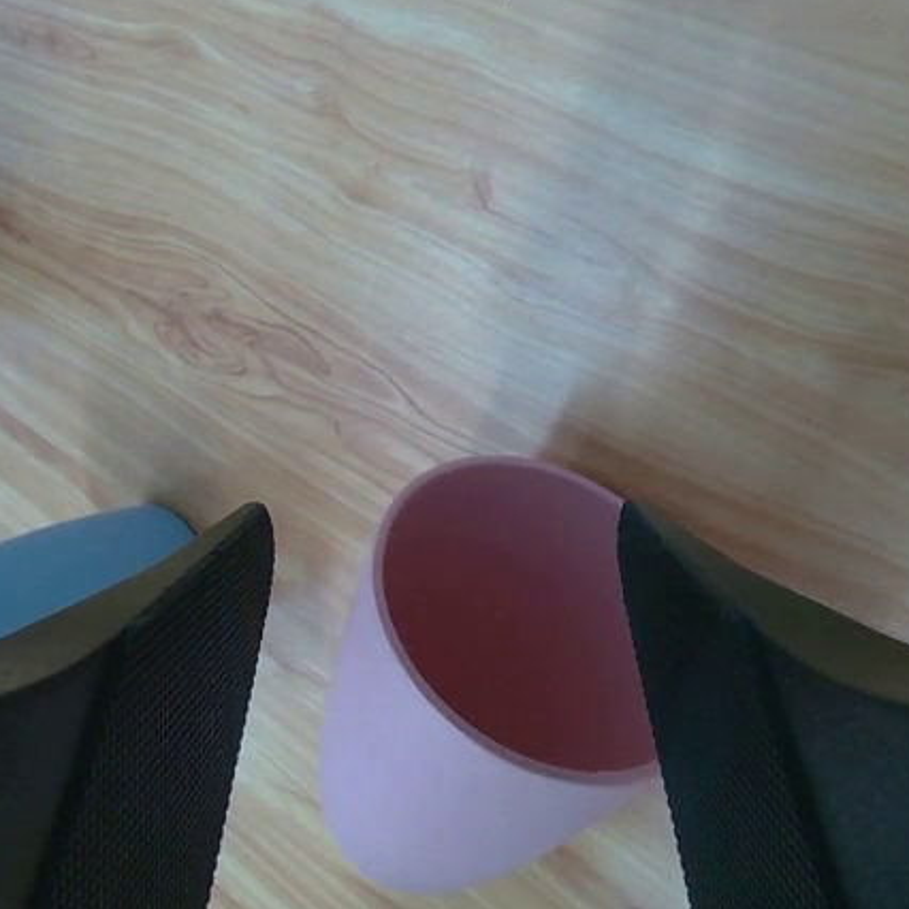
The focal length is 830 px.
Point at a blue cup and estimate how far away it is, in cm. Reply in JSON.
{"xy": [13, 585], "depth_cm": 26.1}
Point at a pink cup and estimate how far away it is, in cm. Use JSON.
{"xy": [483, 760], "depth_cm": 13.8}
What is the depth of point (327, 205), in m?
0.226
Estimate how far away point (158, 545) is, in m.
0.302
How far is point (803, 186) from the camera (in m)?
0.156
